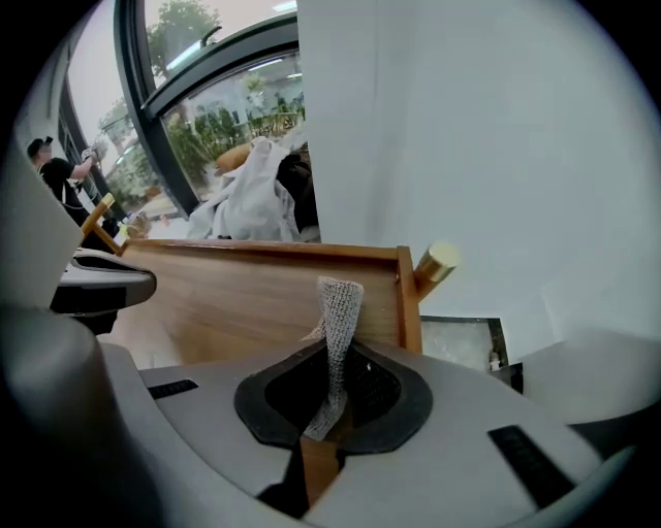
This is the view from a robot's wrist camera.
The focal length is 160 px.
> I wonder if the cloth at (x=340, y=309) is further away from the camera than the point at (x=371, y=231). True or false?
False
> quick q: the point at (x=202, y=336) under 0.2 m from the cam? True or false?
True
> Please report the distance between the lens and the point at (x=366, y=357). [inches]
2.9 in
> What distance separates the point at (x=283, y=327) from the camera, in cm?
11.8 cm
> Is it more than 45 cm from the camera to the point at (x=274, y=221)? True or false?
False
